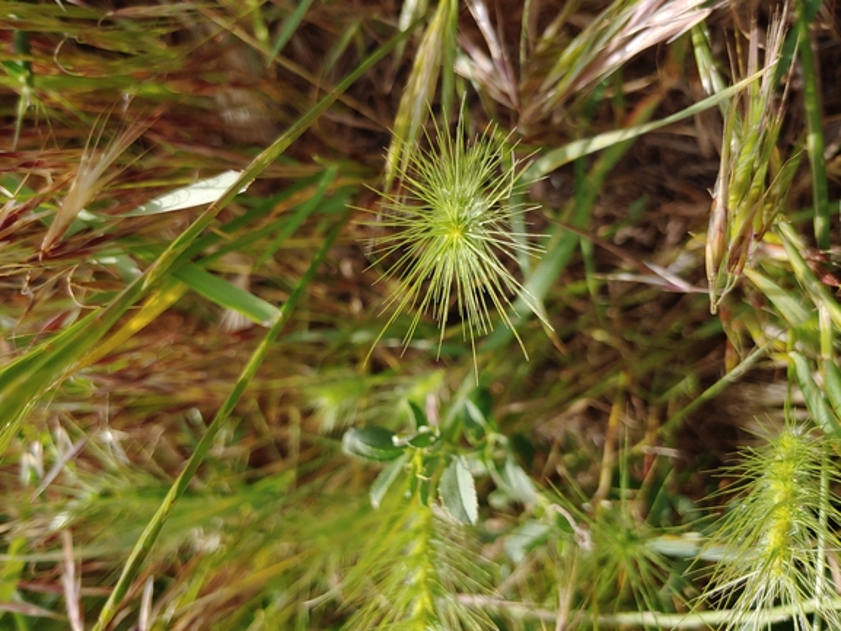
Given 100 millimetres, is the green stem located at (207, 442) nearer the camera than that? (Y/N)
N

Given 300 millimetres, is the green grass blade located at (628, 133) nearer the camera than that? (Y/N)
Y

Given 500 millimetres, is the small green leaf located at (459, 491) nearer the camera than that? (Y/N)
Y

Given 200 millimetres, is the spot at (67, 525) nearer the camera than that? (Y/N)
N

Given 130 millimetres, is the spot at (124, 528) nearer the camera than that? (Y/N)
N

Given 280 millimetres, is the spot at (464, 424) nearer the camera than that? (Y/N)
Y

